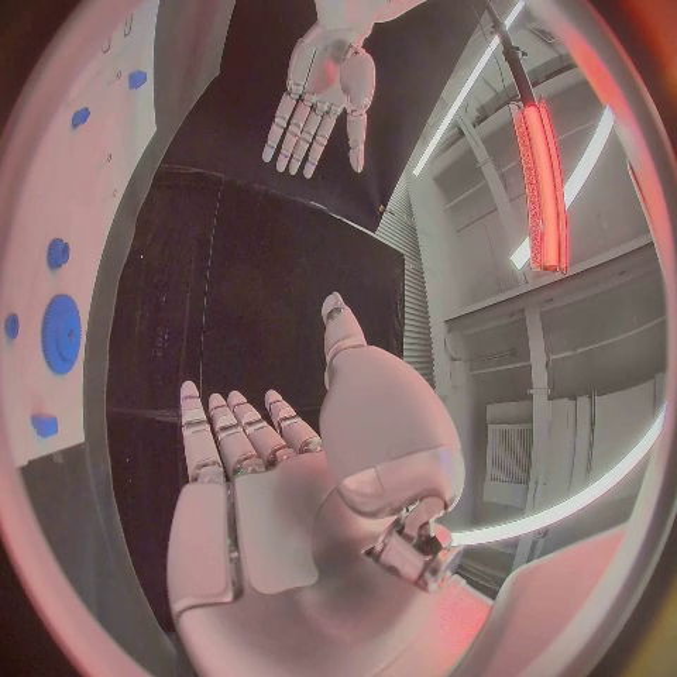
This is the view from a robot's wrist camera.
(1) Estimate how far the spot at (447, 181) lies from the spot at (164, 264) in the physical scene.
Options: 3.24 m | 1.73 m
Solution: 3.24 m
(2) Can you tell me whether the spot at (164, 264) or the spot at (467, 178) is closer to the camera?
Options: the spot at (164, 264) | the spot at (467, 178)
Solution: the spot at (164, 264)
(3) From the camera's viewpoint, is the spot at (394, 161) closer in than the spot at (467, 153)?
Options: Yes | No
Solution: Yes
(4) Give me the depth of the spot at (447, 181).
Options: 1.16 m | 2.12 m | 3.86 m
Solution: 2.12 m
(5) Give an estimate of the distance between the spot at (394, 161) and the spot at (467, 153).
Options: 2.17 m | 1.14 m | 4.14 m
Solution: 2.17 m
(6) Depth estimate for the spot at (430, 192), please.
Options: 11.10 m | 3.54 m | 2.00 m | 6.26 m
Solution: 2.00 m
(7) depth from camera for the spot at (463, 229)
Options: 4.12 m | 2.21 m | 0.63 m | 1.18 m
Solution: 2.21 m
